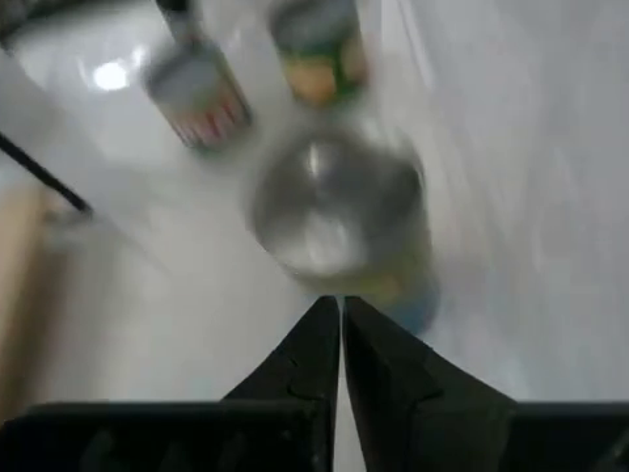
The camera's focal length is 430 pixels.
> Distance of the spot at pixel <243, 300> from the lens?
About 251 mm from the camera.
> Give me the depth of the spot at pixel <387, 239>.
The depth is 141 mm.
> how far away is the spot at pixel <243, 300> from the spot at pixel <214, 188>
Somewhere around 96 mm.
